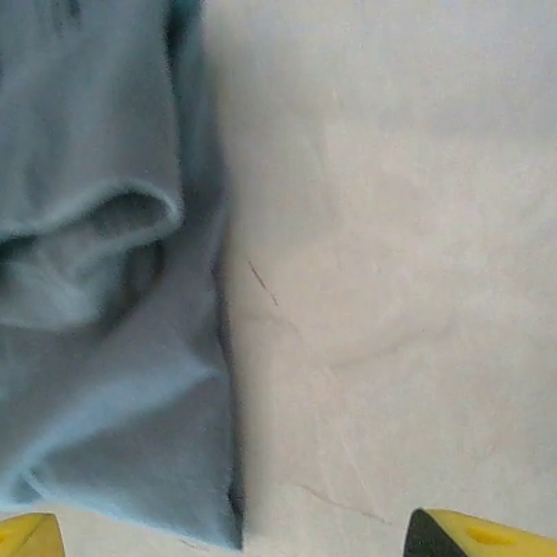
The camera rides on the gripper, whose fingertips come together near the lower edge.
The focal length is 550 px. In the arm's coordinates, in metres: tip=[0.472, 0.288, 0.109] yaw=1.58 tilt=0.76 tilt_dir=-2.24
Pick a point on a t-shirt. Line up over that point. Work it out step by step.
T-shirt: pixel (67, 278)
Where the gripper would land: (412, 446)
Gap right in the image ≈ -0.103 m
Gap up in the image ≈ 0.054 m
Image right, in the arm's axes = (cos(yaw), sin(yaw)) = (cos(1.58), sin(1.58)) = (-0.009, 1.000)
Image up, in the arm's axes = (-sin(yaw), cos(yaw)) = (-1.000, -0.009)
Move = gap right × image right + gap up × image up = -0.103 × (-0.009, 1.000) + 0.054 × (-1.000, -0.009) = (-0.053, -0.103) m
Goal = tip + move = (0.472, 0.288) + (-0.053, -0.103) = (0.419, 0.185) m
Distance to move = √((-0.053)² + (-0.103)²) = 0.116 m
Already lined up (within 0.02 m)? 0.116 ≥ 0.02, so no
